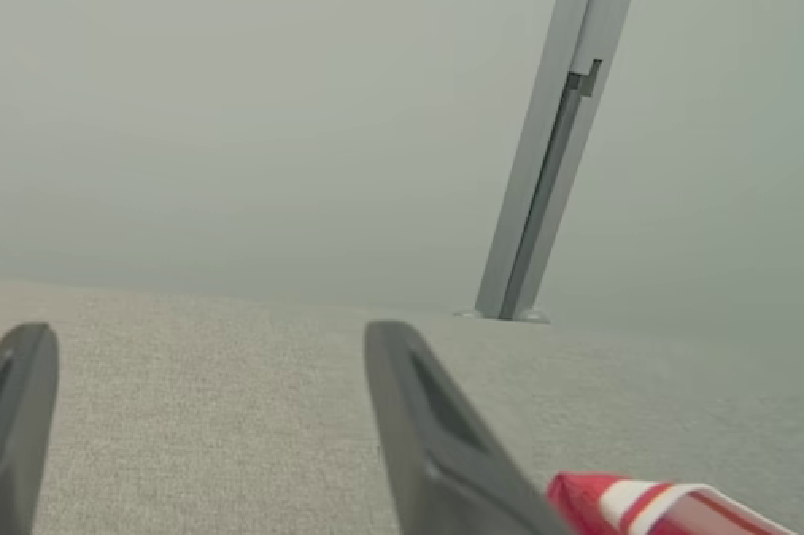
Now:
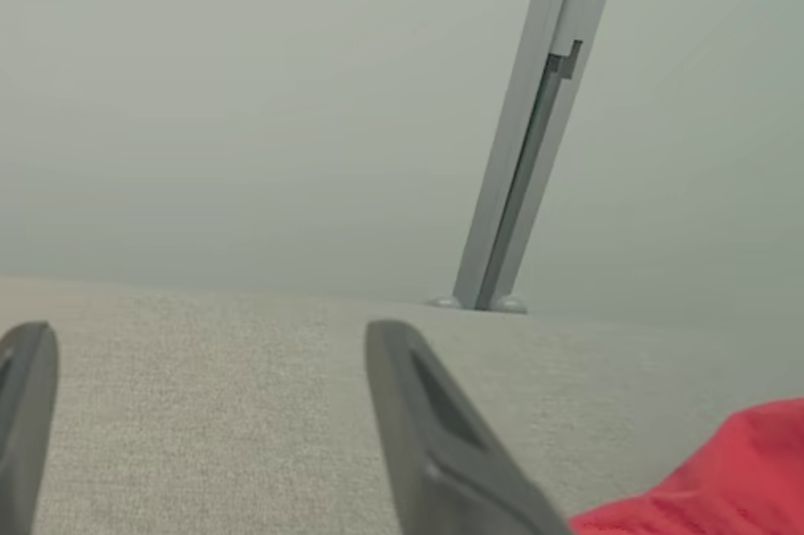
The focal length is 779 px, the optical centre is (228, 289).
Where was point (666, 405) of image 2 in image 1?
[681, 407]
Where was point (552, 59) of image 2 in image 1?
[572, 77]
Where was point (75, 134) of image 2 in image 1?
[110, 150]
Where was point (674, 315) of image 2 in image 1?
[696, 327]
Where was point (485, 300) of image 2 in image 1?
[508, 311]
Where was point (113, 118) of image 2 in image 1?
[146, 135]
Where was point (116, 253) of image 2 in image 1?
[148, 265]
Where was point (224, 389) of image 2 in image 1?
[258, 388]
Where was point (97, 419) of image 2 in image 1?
[140, 414]
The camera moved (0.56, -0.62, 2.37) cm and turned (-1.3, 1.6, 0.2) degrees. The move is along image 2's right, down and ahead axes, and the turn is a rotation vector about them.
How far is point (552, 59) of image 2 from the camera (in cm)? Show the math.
Match in image 1: (572, 77)
Lens distortion: small
Corrected for the turn = (572, 77) rotated by (1.3, -1.6, -0.2) degrees = (548, 59)
Parallax in x = 548 − 552 = -4 px, too small to triangulate
Depth ≈ 72.1 cm
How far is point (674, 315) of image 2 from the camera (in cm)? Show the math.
Match in image 1: (696, 327)
Lens distortion: small
Corrected for the turn = (696, 327) rotated by (1.3, -1.6, -0.2) degrees = (667, 307)
Parallax in y = 307 − 315 = -8 px, too small to triangulate
Depth ≈ 83.4 cm
